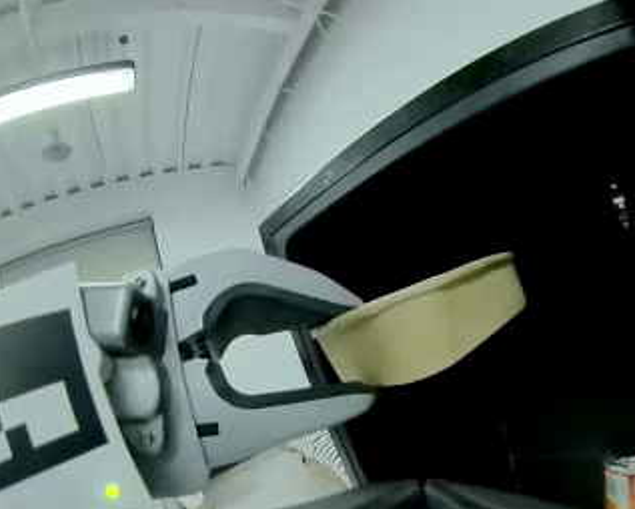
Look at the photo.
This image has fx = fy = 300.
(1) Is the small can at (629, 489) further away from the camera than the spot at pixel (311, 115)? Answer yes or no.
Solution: no
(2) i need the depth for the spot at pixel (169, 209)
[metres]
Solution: about 3.373 metres
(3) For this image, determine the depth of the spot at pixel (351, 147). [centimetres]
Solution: about 22.6 centimetres
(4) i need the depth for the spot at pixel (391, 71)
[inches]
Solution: about 55.6 inches
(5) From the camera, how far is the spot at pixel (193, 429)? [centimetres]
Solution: about 12.4 centimetres
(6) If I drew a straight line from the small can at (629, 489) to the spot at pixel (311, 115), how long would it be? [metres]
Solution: about 2.383 metres
